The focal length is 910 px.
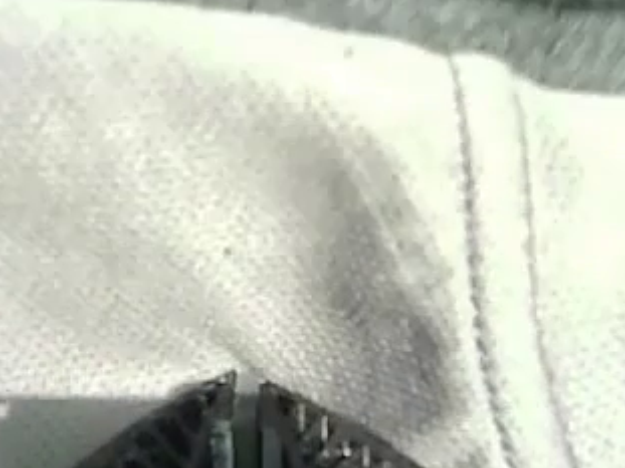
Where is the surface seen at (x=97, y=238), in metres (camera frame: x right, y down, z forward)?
(-0.030, 0.001, 0.125)

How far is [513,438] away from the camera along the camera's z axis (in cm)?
12.1

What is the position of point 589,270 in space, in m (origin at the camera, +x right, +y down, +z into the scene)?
(0.038, 0.005, 0.124)

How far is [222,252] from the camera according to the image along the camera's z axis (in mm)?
125

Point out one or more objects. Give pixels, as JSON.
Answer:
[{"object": "double-stitched hem", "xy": [531, 294]}]

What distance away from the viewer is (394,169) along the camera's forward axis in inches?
4.77

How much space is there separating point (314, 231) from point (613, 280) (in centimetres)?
4.1

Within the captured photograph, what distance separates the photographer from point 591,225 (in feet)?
0.410

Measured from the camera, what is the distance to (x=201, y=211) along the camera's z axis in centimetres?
12.5

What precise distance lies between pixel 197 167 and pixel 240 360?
2.7cm

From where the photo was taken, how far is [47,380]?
4.94 inches

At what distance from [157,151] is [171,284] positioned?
0.060 ft

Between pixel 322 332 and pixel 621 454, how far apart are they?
0.143 feet

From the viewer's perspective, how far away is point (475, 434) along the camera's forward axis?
0.122 meters

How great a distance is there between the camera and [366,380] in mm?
125
